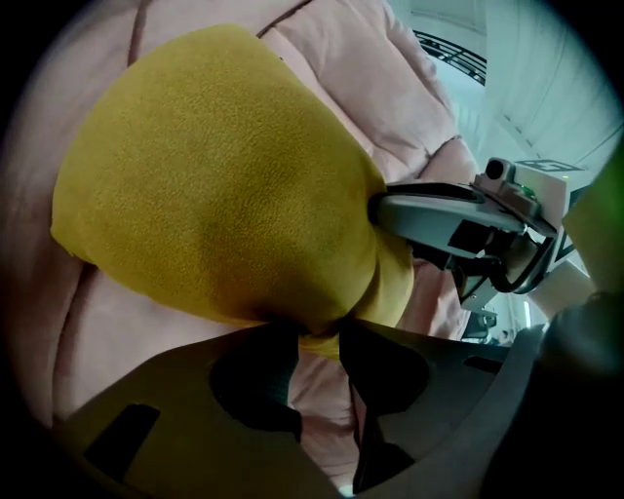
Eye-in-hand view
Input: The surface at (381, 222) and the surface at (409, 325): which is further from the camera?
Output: The surface at (409, 325)
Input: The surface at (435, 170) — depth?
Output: ~8.9 inches
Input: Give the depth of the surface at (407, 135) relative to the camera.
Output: ~7.1 inches
